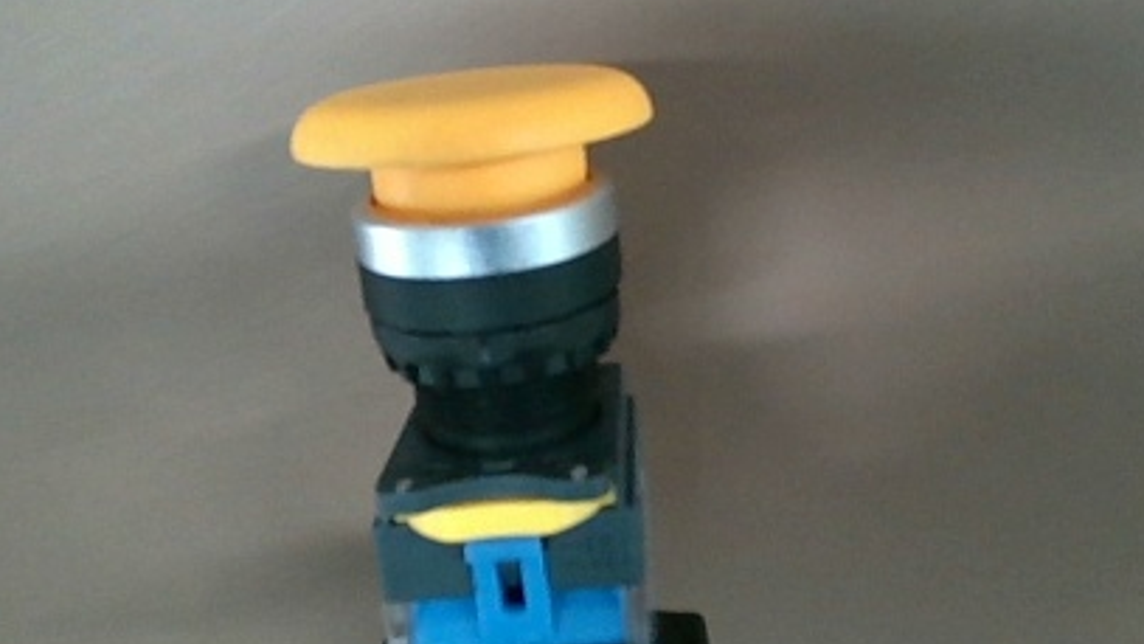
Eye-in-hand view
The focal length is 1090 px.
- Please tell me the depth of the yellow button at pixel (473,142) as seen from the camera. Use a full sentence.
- In this image, the depth of the yellow button at pixel (473,142) is roughly 10 centimetres.
